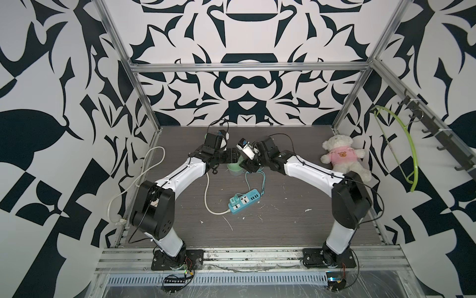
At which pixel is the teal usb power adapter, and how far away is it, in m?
(233, 201), 0.829 m
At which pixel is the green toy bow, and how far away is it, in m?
(375, 109), 0.906 m
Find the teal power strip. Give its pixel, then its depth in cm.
(251, 198), 88.7 cm
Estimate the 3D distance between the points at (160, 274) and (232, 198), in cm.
39.3
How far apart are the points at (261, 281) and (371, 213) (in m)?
0.632
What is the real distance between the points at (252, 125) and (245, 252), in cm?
74.6
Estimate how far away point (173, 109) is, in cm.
115.3
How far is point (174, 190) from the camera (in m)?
0.484
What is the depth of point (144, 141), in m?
1.121
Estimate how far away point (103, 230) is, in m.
0.777
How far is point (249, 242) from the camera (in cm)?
80.0
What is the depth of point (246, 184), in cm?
95.2
